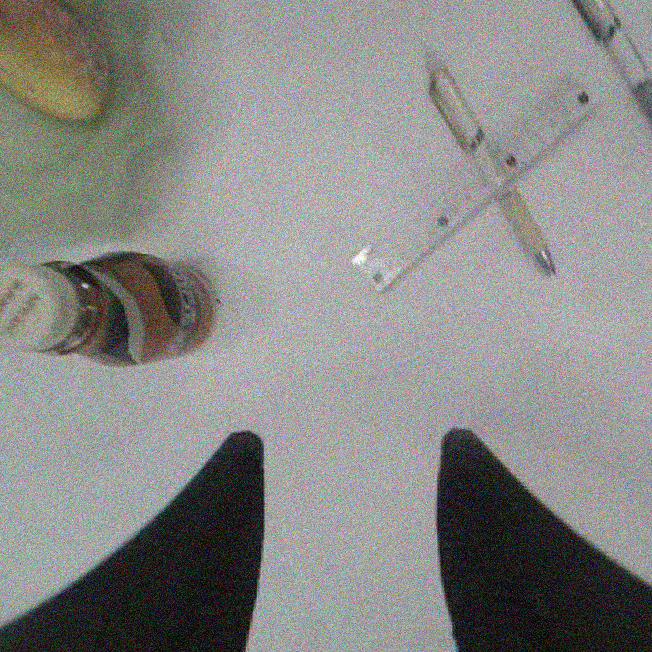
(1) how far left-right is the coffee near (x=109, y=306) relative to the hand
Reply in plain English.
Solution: From here, 9.8 cm to the left.
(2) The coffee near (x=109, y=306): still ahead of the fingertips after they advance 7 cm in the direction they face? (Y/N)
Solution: Y
